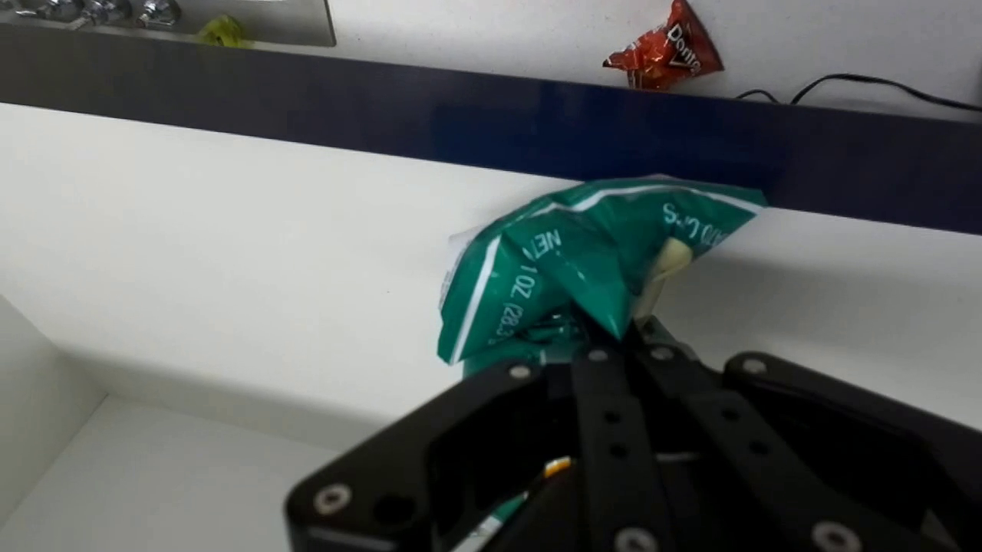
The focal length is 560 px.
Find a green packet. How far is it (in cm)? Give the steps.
Location: (564, 255)
Opposite edges: (571, 188), (622, 337)
Apparent size = √((622 − 571)² + (337 − 188)²) = 157 px
Actual size ≈ 4.1 cm
Depth = focal length × actual size / apparent size = 560 × 4.1 / 157 = 14.6 cm
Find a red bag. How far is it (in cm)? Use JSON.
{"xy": [670, 56], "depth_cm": 76.8}
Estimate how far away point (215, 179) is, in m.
0.255
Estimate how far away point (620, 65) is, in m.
0.791
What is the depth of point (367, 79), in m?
0.258
